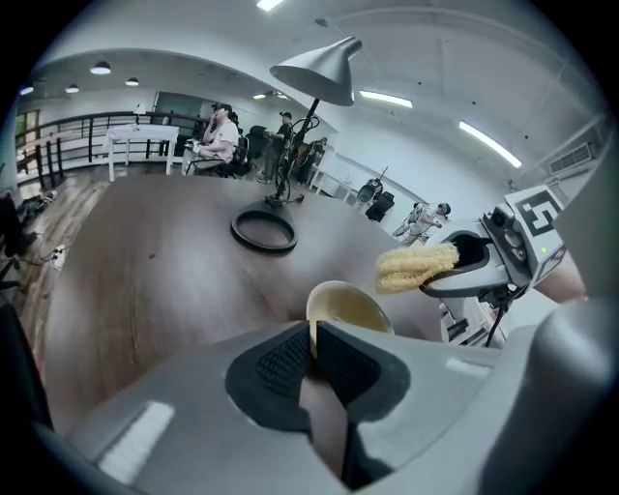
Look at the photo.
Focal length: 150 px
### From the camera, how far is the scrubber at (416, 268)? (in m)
0.127 metres

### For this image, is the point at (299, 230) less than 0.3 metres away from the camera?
Nope

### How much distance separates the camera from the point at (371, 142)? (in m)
3.232 metres

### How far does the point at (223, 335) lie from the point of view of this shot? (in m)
0.120 metres

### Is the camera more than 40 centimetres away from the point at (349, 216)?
Yep

